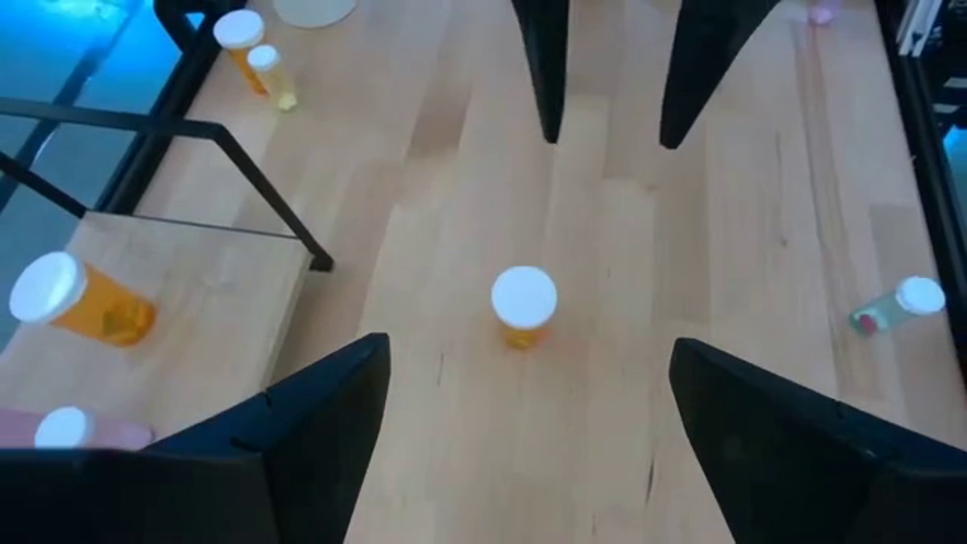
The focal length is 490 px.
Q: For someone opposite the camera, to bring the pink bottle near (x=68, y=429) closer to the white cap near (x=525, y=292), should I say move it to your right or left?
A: left
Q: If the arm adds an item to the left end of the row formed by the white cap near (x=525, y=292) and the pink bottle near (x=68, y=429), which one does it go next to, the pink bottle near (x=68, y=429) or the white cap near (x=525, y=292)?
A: the pink bottle
